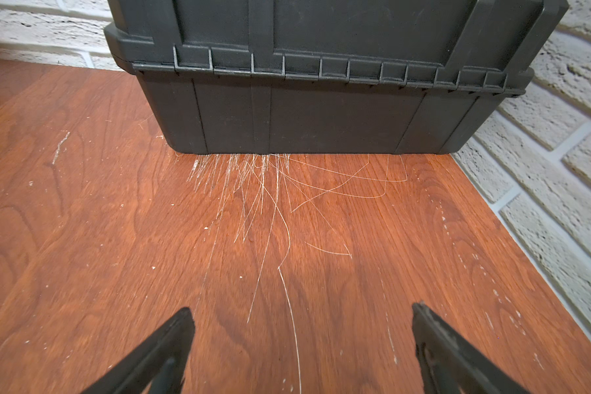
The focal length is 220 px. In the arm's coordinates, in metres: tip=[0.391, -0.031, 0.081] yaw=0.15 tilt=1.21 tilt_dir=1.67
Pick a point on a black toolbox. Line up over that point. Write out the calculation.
Black toolbox: pixel (263, 76)
Going straight down, the gripper lands at: (293, 351)
Offset right in the picture ≈ -0.041 m
Offset up in the picture ≈ 0.166 m
Picture right, in the arm's axes = (cos(yaw), sin(yaw)) = (cos(0.15), sin(0.15)) = (0.989, 0.149)
Picture up, in the arm's axes = (-sin(yaw), cos(yaw)) = (-0.149, 0.989)
Move = offset right × picture right + offset up × picture up = -0.041 × (0.989, 0.149) + 0.166 × (-0.149, 0.989) = (-0.065, 0.158) m
Target = tip + move = (0.391, -0.031) + (-0.065, 0.158) = (0.326, 0.127) m
Length of the move = √((-0.065)² + 0.158²) = 0.171 m
Lined up to begin with (within 0.02 m)? 0.171 ≥ 0.02, so no
